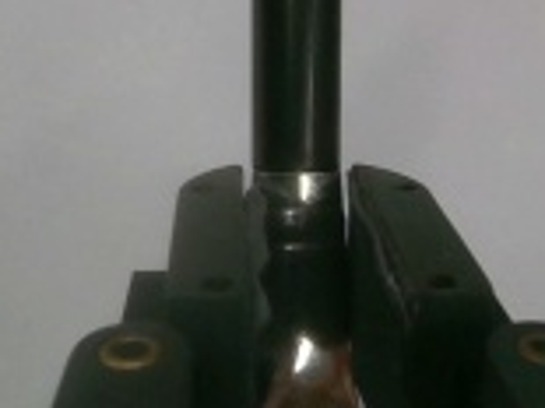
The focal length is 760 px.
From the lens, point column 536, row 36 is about 24.7 cm away.
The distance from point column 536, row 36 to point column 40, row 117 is 15.7 cm.
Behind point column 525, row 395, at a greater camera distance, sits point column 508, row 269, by 14.0 cm.
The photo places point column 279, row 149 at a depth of 8.7 cm.
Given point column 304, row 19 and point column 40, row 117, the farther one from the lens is point column 40, row 117.
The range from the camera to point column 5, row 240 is 17.5 cm.
